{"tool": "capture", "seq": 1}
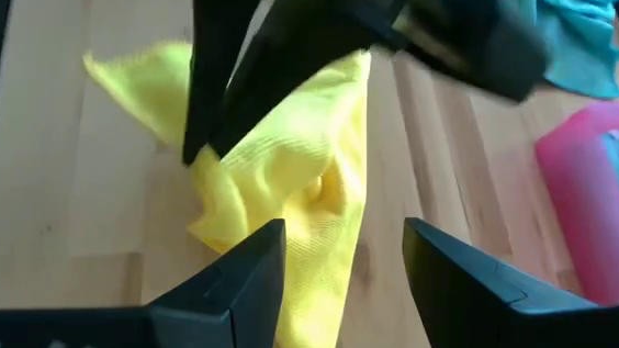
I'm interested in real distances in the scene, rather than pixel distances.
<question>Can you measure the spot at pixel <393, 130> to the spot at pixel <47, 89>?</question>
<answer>Around 28.2 centimetres</answer>
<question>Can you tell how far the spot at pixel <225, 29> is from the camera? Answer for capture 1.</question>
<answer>Around 12.3 centimetres</answer>
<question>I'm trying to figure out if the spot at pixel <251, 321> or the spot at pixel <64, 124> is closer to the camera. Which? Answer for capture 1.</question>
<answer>The spot at pixel <251, 321></answer>
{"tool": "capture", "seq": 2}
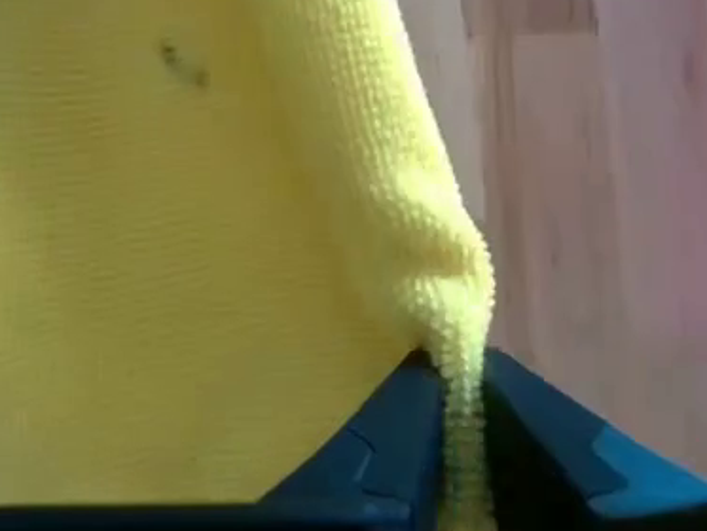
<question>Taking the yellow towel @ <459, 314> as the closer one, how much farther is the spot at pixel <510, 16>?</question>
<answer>Around 7.4 centimetres</answer>
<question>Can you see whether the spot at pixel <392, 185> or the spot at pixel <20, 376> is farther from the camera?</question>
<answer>The spot at pixel <20, 376></answer>
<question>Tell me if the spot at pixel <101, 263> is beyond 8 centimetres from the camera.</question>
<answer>Yes</answer>
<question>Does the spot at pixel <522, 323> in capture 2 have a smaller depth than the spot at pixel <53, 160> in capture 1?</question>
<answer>Yes</answer>
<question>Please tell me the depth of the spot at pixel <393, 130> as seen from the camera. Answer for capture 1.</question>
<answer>Around 33.7 centimetres</answer>
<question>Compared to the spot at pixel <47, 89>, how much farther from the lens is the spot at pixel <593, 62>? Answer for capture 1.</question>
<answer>Around 20.7 centimetres</answer>
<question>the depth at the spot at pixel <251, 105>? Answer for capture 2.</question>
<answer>Around 13.2 centimetres</answer>
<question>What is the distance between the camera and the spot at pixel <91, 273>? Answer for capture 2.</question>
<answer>Around 13.2 centimetres</answer>
